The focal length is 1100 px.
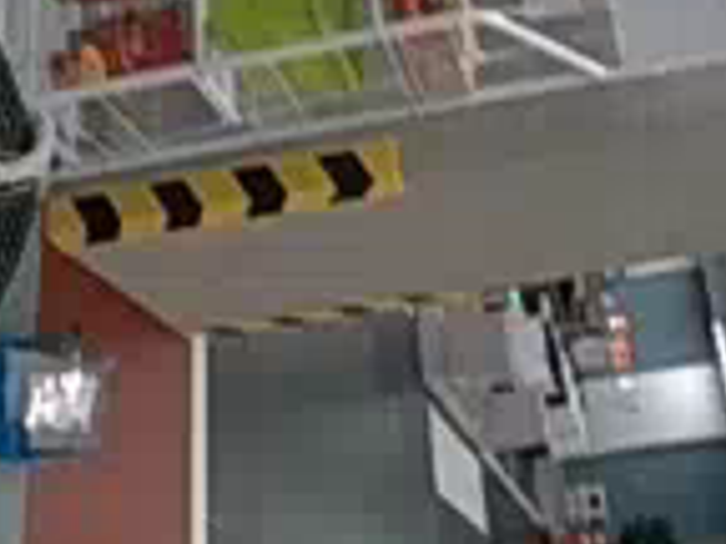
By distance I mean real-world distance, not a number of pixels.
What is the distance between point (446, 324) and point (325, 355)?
2711 mm

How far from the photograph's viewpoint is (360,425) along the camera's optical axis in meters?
5.02

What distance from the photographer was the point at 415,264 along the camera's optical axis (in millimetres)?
2753

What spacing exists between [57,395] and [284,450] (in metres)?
1.84

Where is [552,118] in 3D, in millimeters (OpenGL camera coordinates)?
(387, 316, -2206)

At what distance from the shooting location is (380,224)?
2.51m

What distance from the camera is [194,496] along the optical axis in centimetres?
308.8

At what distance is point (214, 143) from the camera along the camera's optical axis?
188.2 centimetres

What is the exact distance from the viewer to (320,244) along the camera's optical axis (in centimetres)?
259.0

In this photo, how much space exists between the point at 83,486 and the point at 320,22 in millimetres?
1326

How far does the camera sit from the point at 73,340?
2.26m

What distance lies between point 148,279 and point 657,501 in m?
11.64

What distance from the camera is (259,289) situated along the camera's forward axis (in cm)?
283.2

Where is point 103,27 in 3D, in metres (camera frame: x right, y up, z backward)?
(-0.424, 0.402, -1.779)

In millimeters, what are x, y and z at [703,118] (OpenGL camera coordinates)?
(682, 309, -2148)

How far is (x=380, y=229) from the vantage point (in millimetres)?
2549

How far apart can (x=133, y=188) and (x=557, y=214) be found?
95.8 cm
